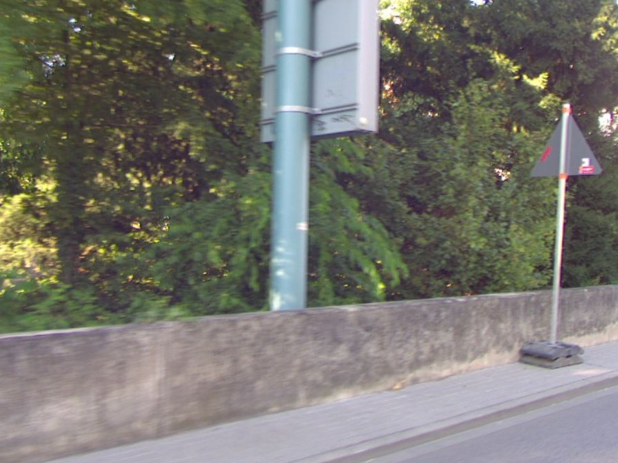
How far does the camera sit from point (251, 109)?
8.29 meters

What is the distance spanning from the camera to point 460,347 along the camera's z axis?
25.0 feet

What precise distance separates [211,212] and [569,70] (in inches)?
322

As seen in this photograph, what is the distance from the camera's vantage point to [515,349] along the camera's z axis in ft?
27.9

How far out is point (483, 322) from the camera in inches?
312

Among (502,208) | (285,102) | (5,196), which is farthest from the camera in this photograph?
(5,196)

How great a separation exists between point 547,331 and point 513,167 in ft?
8.93

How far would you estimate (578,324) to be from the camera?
31.8ft

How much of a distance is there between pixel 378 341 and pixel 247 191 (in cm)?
227

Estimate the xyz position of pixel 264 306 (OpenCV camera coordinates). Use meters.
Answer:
(-0.44, 0.69, 6.59)

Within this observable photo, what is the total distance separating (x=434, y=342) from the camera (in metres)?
7.26

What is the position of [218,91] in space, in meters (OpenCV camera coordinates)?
(-1.42, -2.11, 10.66)

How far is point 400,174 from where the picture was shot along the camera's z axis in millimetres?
9967

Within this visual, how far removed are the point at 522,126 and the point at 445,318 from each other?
604 cm

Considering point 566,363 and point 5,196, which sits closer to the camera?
point 566,363

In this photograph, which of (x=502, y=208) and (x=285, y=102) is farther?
(x=502, y=208)

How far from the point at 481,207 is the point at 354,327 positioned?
423 cm

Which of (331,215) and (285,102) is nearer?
(285,102)

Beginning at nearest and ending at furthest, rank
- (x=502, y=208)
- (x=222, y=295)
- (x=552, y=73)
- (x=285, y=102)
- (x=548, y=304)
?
(x=285, y=102)
(x=222, y=295)
(x=548, y=304)
(x=502, y=208)
(x=552, y=73)

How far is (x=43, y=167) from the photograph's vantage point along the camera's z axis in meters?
8.37

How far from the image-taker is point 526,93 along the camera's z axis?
11.6 meters

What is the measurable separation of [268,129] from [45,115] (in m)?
3.18

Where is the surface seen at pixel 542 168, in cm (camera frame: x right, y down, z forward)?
(282, -74, 890)
